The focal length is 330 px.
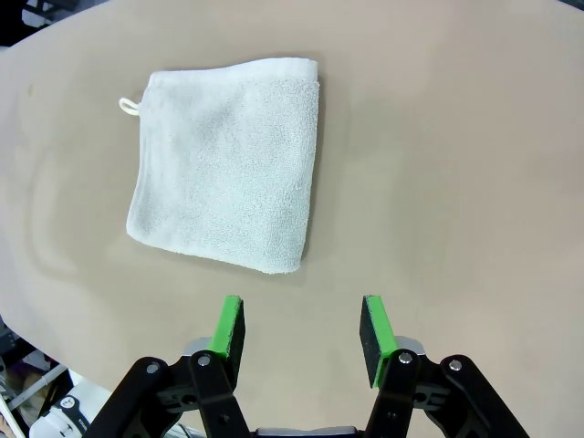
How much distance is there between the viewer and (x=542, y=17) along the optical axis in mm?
203

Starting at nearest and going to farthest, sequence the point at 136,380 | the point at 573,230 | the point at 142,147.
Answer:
1. the point at 136,380
2. the point at 573,230
3. the point at 142,147

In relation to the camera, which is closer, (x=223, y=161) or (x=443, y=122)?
(x=443, y=122)

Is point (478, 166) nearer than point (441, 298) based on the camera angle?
Yes

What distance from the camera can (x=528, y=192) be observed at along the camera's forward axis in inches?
9.71

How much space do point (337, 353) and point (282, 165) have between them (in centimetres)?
19.8

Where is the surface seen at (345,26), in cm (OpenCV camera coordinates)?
(4.7, -17.9, 25.8)

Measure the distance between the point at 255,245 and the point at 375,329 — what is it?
0.694 ft

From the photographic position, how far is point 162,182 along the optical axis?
335 mm

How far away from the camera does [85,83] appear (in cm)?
34.0

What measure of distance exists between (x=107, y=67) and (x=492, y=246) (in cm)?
46.6

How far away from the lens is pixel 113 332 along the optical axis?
41.3 cm

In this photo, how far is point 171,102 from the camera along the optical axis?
31.3 cm

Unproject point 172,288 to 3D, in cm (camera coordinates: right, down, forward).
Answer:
(-14.0, 7.2, 36.3)

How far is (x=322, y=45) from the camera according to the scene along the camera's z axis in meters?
0.267

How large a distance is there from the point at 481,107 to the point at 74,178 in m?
0.476

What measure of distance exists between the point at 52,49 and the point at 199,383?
20.53 inches

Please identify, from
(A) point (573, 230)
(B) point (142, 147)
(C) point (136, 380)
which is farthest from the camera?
(B) point (142, 147)

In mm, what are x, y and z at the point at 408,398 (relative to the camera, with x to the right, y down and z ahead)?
(32, 48, 80)

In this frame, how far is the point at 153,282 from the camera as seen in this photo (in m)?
0.369

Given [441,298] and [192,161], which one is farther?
[192,161]

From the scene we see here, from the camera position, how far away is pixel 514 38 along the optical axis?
8.62 inches

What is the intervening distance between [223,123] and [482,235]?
264 mm
